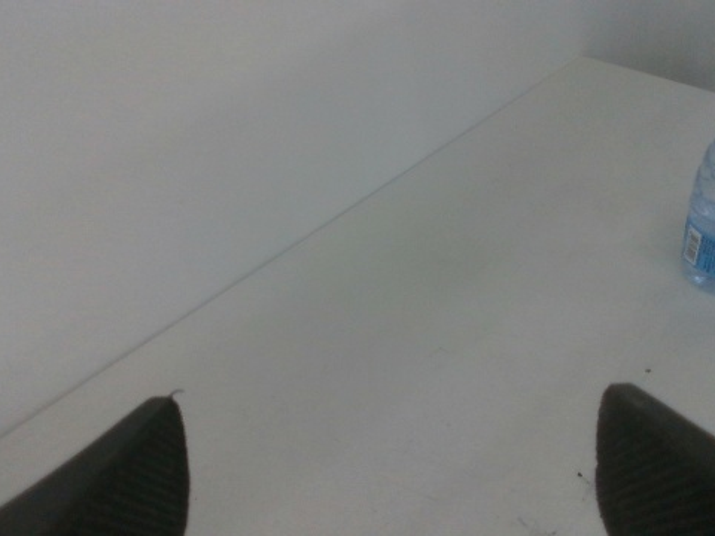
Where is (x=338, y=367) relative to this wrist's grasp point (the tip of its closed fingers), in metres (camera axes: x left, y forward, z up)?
(0.023, 0.449, -0.054)

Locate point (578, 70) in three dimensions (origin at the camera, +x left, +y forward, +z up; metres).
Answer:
(-0.279, 0.846, 0.249)

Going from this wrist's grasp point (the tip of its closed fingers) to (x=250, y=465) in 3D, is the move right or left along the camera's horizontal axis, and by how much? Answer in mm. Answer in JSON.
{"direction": "left", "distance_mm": 87}

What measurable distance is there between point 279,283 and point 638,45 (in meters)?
0.631

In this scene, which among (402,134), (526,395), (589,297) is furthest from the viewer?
(402,134)

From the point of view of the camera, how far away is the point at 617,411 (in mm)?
107

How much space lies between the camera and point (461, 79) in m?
0.741

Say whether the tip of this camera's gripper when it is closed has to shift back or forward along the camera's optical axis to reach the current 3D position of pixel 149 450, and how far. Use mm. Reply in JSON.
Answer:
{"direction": "back", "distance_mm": 18}

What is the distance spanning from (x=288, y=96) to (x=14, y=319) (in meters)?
0.293

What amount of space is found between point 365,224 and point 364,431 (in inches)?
10.13

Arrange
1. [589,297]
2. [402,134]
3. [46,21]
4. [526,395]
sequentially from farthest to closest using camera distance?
[402,134]
[589,297]
[526,395]
[46,21]

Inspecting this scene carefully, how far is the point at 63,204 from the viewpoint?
52.5 cm

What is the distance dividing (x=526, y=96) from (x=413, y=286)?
1.132ft

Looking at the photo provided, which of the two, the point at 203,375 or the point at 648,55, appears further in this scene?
the point at 648,55

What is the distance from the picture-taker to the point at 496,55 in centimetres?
76.0

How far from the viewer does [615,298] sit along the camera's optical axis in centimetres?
55.6

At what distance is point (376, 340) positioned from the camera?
582 mm

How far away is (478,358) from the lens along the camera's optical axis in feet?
1.775

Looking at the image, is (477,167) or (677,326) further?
(477,167)

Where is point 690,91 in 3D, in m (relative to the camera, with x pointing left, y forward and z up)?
(-0.378, 0.761, 0.201)

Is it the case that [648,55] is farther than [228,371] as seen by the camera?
Yes

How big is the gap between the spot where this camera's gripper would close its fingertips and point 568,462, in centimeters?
38.1

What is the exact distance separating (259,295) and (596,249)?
0.318m

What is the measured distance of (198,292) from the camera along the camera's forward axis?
650mm

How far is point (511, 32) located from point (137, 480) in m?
0.752

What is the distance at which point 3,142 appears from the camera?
18.79 inches

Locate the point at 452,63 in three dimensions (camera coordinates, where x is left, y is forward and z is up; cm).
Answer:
(-10.1, 72.1, 21.9)
